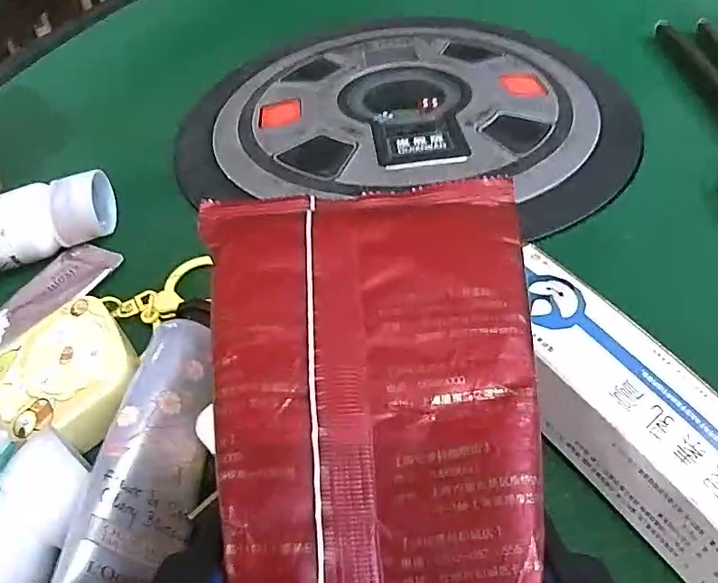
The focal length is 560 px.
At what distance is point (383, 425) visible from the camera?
0.303 feet

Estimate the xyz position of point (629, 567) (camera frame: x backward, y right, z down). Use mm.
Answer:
(-115, 68, 68)

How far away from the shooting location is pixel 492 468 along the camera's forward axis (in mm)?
89

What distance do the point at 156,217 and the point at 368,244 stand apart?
6.15 inches

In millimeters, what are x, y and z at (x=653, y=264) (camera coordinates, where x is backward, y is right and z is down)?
(-179, 105, -12)

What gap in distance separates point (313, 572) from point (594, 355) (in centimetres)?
9.1

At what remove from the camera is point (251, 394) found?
9.5 centimetres

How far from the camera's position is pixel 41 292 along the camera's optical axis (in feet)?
0.65

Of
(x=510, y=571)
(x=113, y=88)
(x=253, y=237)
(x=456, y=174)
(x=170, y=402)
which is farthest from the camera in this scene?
(x=113, y=88)

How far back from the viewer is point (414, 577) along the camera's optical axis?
0.273 ft

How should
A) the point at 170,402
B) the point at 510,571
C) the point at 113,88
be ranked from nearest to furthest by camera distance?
the point at 510,571, the point at 170,402, the point at 113,88

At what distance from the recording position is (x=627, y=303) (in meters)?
0.17

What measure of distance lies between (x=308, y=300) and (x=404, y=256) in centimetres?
1.9

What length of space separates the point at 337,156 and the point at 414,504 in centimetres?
17.8

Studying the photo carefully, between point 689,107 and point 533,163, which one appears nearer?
point 533,163

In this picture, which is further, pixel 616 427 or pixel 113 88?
pixel 113 88

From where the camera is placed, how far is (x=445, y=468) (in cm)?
8.9

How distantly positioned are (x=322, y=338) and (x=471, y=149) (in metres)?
0.16

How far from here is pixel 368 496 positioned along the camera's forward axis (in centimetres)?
8.8

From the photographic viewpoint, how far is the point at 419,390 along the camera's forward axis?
0.308 feet

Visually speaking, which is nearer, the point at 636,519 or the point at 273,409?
the point at 273,409

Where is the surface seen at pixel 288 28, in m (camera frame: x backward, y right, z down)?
(-0.361, -0.050, -0.188)

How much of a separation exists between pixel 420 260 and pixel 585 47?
280 millimetres
